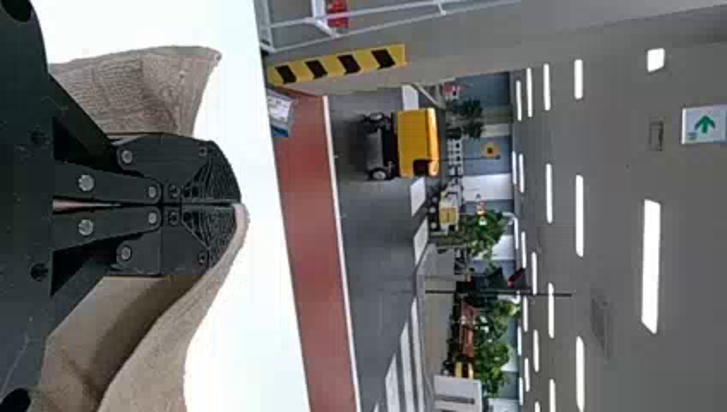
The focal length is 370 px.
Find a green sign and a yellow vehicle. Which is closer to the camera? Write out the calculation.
Green sign: at (705, 126), depth: about 232.5 cm
Yellow vehicle: at (419, 145), depth: about 392.8 cm
Depths: 232.5 < 392.8
Closer: green sign
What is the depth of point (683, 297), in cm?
296.4
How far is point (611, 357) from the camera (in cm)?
461.2
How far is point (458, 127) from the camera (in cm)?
1251.5
